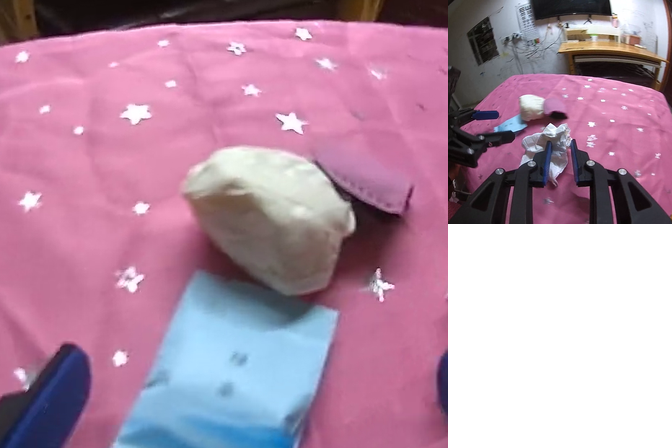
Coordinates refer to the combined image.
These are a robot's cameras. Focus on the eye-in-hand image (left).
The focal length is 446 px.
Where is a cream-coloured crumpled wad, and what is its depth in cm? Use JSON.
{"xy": [271, 226], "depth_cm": 13.1}
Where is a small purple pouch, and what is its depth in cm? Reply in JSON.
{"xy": [372, 183], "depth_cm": 16.3}
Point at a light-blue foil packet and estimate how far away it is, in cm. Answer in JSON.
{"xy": [228, 399], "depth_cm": 11.7}
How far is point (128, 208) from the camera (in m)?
0.173
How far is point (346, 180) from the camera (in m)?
0.162
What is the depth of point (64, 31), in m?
0.771
